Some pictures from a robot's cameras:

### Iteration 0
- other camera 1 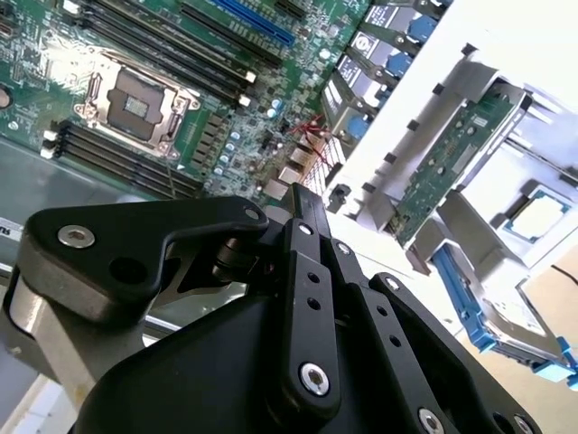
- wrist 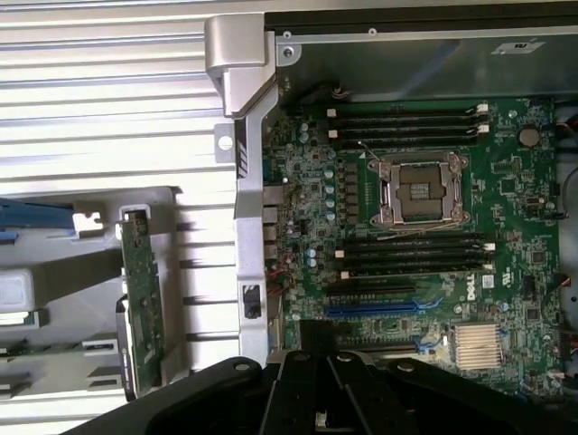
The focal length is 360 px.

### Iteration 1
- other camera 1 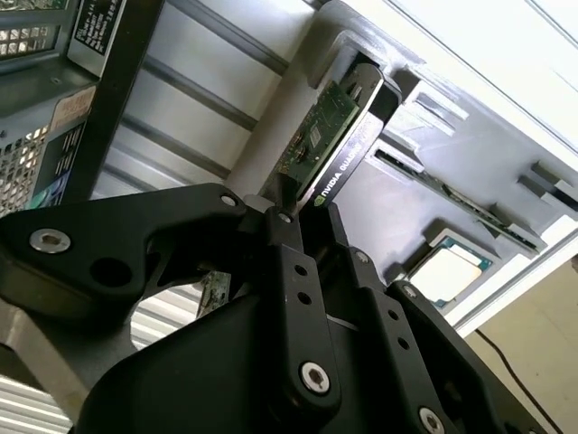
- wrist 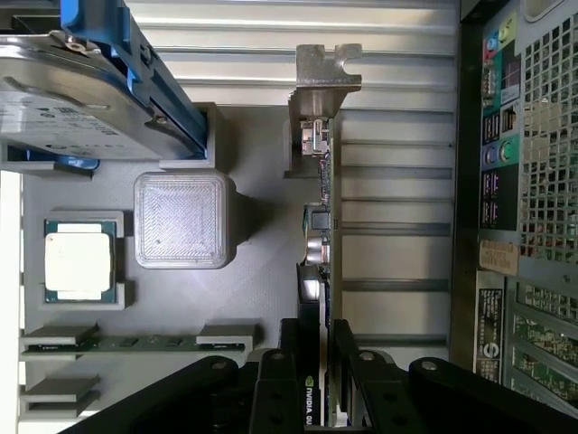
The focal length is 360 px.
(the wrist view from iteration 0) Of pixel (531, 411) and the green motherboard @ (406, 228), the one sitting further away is the green motherboard @ (406, 228).
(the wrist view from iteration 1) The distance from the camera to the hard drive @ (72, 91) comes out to 11.9 cm.

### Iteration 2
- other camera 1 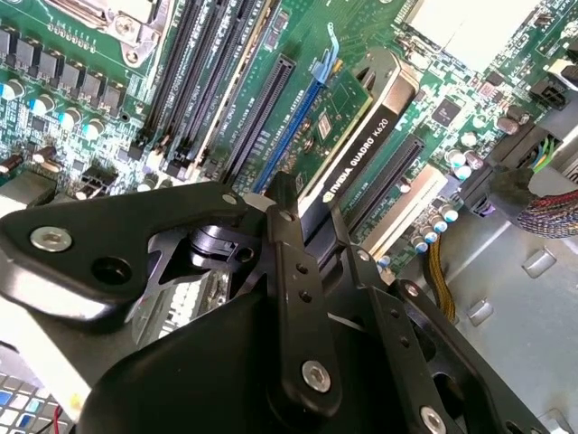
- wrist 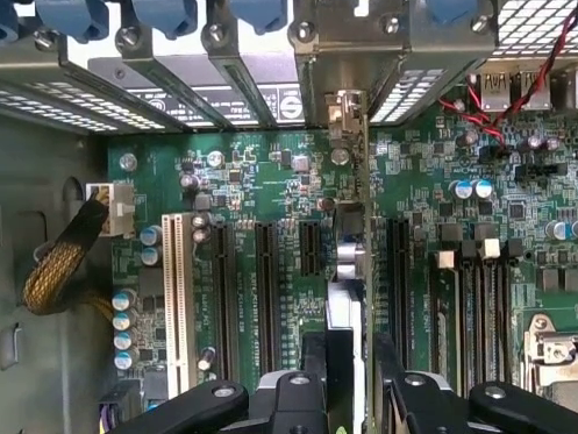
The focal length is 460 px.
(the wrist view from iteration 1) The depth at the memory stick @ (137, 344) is 23.3 cm.
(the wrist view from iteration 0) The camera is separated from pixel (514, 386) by 36.3 cm.
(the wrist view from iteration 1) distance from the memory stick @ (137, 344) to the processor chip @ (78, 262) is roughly 6.5 cm
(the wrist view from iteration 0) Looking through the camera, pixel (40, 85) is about 37.5 cm away.
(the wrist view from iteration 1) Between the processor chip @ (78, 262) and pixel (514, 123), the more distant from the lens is the processor chip @ (78, 262).
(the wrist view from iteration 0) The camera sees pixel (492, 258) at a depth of 35.9 cm.
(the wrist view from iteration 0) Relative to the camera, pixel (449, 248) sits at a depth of 35.5 cm.
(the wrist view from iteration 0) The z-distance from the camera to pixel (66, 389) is 37.5 cm.
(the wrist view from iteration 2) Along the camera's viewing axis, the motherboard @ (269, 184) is 21.5 cm out.
